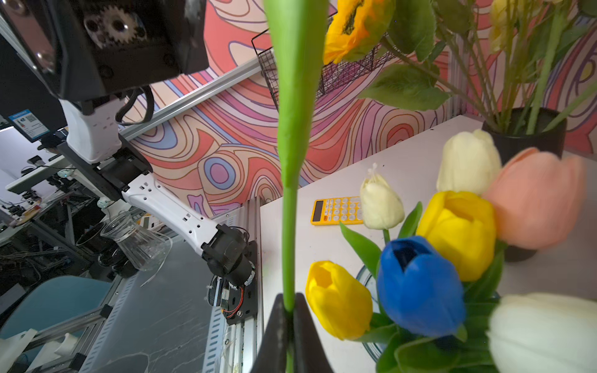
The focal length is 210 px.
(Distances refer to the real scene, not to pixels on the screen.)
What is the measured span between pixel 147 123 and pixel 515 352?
73.8cm

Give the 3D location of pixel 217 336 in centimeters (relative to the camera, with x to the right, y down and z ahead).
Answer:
(-15.0, 29.7, 44.1)

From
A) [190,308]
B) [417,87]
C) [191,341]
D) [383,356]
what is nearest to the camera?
[383,356]

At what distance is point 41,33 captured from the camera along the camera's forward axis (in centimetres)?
11.3

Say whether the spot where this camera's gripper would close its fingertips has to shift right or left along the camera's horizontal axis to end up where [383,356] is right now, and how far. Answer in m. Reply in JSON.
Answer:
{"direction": "right", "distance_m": 0.057}

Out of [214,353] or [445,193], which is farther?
[214,353]

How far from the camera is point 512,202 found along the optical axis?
0.330ft

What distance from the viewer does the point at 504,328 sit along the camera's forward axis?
0.071m

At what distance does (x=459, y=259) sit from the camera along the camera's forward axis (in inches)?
3.77

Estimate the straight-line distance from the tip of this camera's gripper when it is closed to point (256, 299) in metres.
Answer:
0.418

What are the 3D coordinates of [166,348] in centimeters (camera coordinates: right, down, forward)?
(-27.3, 34.0, 46.8)

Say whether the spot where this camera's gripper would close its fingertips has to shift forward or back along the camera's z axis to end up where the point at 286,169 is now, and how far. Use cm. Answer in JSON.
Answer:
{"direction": "back", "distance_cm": 1.8}

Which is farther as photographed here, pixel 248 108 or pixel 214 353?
pixel 248 108

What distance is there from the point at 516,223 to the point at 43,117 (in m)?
1.004

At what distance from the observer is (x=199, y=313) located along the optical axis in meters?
0.502

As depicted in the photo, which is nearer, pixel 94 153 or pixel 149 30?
pixel 149 30

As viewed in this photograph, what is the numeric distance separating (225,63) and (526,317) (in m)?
0.654

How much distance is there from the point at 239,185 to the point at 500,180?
2.319ft

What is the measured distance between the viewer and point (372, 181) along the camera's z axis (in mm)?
171

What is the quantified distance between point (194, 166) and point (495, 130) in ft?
2.372

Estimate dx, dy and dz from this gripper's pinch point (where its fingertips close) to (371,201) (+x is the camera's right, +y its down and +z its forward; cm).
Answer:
(6.4, -3.9, 6.8)

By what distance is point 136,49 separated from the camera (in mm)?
141

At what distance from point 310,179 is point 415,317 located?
2.313 ft

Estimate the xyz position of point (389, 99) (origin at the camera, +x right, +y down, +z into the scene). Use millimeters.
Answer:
(111, -89, 230)

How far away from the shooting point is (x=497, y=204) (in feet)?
0.348

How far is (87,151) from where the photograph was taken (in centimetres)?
32.8

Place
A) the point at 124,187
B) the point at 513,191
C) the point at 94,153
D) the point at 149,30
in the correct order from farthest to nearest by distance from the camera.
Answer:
the point at 124,187
the point at 94,153
the point at 149,30
the point at 513,191
